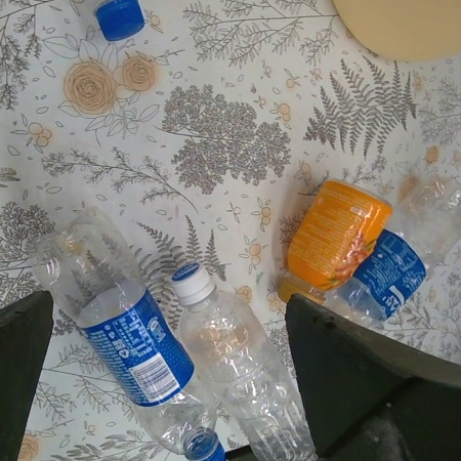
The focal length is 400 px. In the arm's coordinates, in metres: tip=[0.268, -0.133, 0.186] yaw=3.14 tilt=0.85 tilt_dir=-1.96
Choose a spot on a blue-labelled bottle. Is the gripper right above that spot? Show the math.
Blue-labelled bottle: at (86, 267)
Where the gripper would land: (82, 254)
Gap right in the picture ≈ 0.003 m
Gap up in the picture ≈ -0.011 m
Picture right, in the arm's axes = (cos(yaw), sin(yaw)) = (cos(3.14), sin(3.14)) = (-1.000, 0.002)
Picture up, in the arm's axes = (-sin(yaw), cos(yaw)) = (-0.002, -1.000)
Move = gap right × picture right + gap up × picture up = 0.003 × (-1.000, 0.002) + (-0.011) × (-0.002, -1.000) = (-0.003, 0.011) m
Target = tip + move = (0.268, -0.133) + (-0.003, 0.011) = (0.265, -0.122) m
Length of the move = √((-0.003)² + 0.011²) = 0.011 m
Lined up (within 0.02 m)? 0.011 < 0.02, so yes
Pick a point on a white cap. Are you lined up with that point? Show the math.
White cap: at (194, 285)
Where the gripper would land: (82, 254)
Gap right in the picture ≈ 0.076 m
Gap up in the picture ≈ -0.023 m
Picture right, in the arm's axes = (cos(yaw), sin(yaw)) = (cos(3.14), sin(3.14)) = (-1.000, 0.002)
Picture up, in the arm's axes = (-sin(yaw), cos(yaw)) = (-0.002, -1.000)
Move = gap right × picture right + gap up × picture up = 0.076 × (-1.000, 0.002) + (-0.023) × (-0.002, -1.000) = (-0.076, 0.023) m
Target = tip + move = (0.268, -0.133) + (-0.076, 0.023) = (0.192, -0.110) m
Length of the move = √((-0.076)² + 0.023²) = 0.079 m
Lined up (within 0.02 m)? 0.079 ≥ 0.02, so no
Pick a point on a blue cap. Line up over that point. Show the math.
Blue cap: at (205, 452)
Where the gripper would land: (82, 254)
Gap right in the picture ≈ 0.090 m
Gap up in the picture ≈ -0.162 m
Picture right, in the arm's axes = (cos(yaw), sin(yaw)) = (cos(3.14), sin(3.14)) = (-1.000, 0.002)
Picture up, in the arm's axes = (-sin(yaw), cos(yaw)) = (-0.002, -1.000)
Move = gap right × picture right + gap up × picture up = 0.090 × (-1.000, 0.002) + (-0.162) × (-0.002, -1.000) = (-0.090, 0.162) m
Target = tip + move = (0.268, -0.133) + (-0.090, 0.162) = (0.178, 0.029) m
Length of the move = √((-0.090)² + 0.162²) = 0.185 m
Lined up already (within 0.02 m)? 0.185 ≥ 0.02, so no
